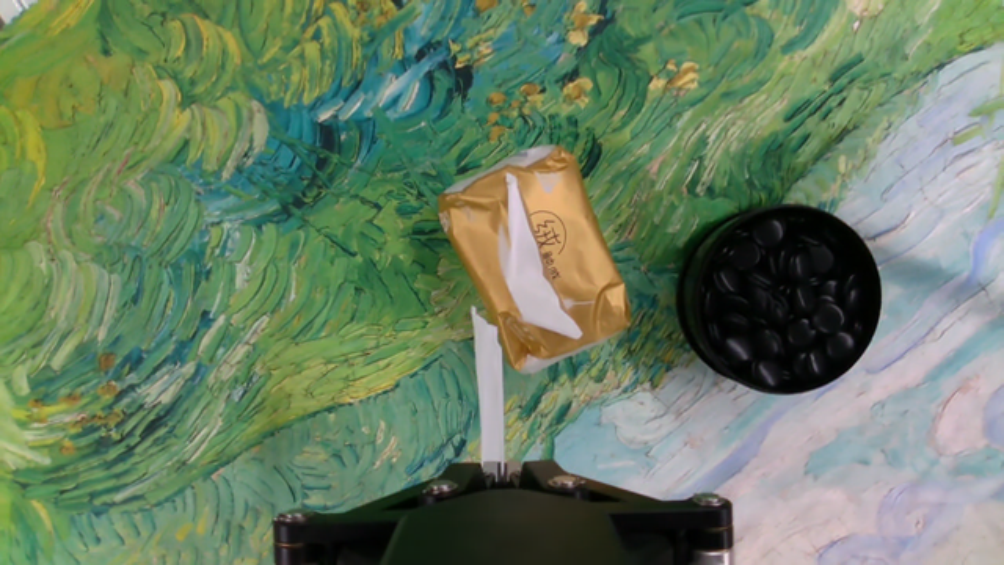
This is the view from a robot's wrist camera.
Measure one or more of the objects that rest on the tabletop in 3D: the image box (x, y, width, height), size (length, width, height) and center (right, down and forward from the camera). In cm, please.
gold tissue pack: [439, 146, 192, 228], [13.3, 9.4, 7.6], [2.4, -1.6, 47.5] cm

